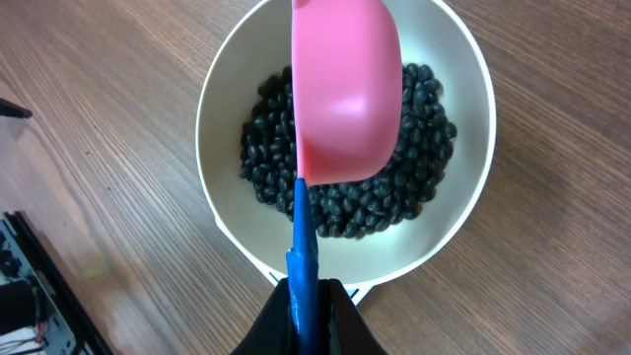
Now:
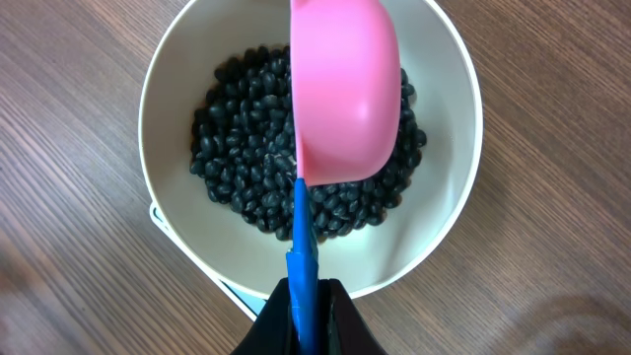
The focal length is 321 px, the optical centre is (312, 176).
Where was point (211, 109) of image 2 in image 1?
[256, 122]
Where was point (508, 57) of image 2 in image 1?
[551, 40]
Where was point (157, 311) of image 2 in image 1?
[225, 309]
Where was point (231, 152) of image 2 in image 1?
[274, 158]
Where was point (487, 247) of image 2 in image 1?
[547, 244]
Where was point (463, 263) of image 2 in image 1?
[520, 263]
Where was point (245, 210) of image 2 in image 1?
[288, 209]
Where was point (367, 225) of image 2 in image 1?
[403, 219]
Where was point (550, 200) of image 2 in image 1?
[622, 189]
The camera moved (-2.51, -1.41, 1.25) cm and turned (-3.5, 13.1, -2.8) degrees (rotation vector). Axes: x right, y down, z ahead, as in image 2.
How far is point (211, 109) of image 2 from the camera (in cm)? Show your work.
Match in image 1: (256, 122)
Lens distortion: small
Corrected for the turn = (256, 122) rotated by (3.5, -13.1, 2.8) degrees = (178, 92)
Parallax in x = 178 - 211 = -33 px
Pixels from centre = 178 - 312 = -134 px
Depth = (focal length × move right - pixels from centre × move ahead) / parallax = (321 × (-2.51) - (-134) × 1.25) / (-33) = (-805.71 - (-167.5)) / (-33) = -638.21 / (-33) = 19.3 cm
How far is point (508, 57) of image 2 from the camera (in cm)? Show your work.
Match in image 1: (551, 40)
Lens distortion: small
Corrected for the turn = (551, 40) rotated by (3.5, -13.1, 2.8) degrees = (462, 45)
Parallax in x = 462 - 508 = -46 px
Pixels from centre = 462 - 312 = 150 px
Depth = (focal length × move right - pixels from centre × move ahead) / parallax = (321 × (-2.51) - 150 × 1.25) / (-46) = (-805.71 - 187.5) / (-46) = -993.21 / (-46) = 21.6 cm
